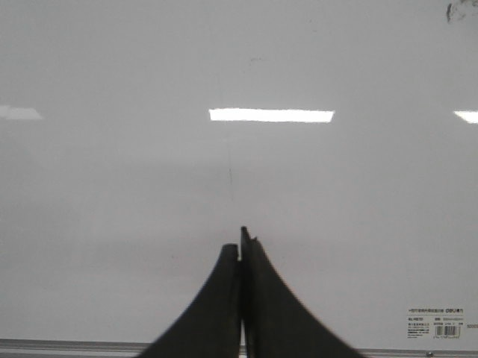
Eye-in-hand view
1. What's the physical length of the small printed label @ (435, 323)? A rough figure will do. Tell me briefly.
Estimated 51 millimetres.
